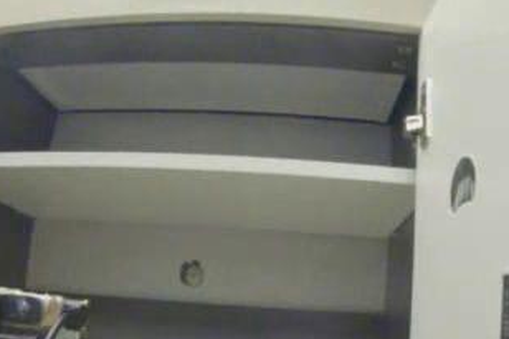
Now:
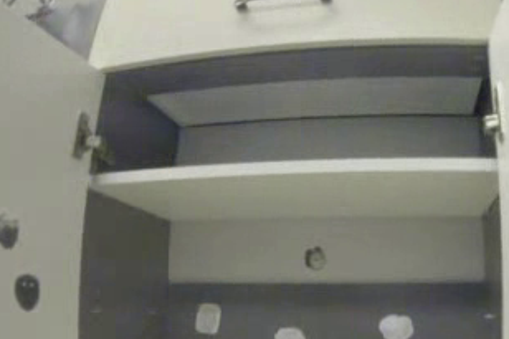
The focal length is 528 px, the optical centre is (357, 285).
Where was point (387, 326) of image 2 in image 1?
out of view
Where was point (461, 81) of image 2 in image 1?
[381, 79]
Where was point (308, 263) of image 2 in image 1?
[183, 279]
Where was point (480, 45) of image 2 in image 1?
[410, 34]
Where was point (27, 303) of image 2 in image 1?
out of view
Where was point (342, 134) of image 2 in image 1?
[237, 132]
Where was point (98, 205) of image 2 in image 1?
out of view
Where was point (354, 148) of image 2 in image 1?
[248, 148]
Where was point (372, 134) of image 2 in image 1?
[271, 135]
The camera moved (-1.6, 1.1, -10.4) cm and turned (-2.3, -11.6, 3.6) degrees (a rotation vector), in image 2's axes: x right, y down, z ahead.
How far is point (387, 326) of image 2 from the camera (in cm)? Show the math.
Match in image 1: out of view, so can't triangulate
Depth ≈ 77.9 cm
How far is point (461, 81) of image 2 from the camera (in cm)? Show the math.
Match in image 1: (381, 79)
Lens distortion: too large to triangulate
Depth ≈ 62.1 cm
